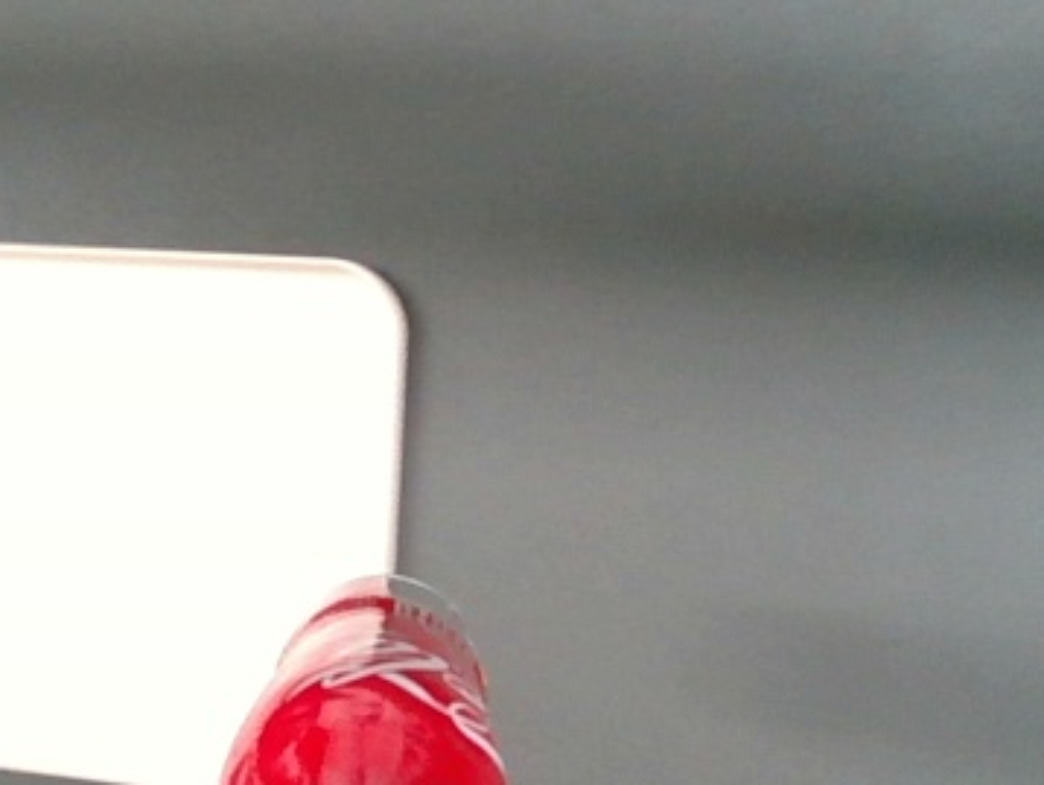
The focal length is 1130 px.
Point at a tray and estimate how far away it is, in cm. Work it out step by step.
Pixel: (33, 506)
Edge pixels: (24, 770), (49, 245)
Size in the image = √((49 - 24)² + (770 - 245)²) = 526 px
Actual size ≈ 26.7 cm
Distance from the camera = focal length × actual size / size in the image = 1130 × 26.7 / 526 = 57.4 cm
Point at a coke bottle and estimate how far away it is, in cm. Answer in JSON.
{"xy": [360, 751], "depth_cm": 15.6}
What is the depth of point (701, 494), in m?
0.51
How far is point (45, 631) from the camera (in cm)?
57.0
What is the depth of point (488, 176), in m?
0.51
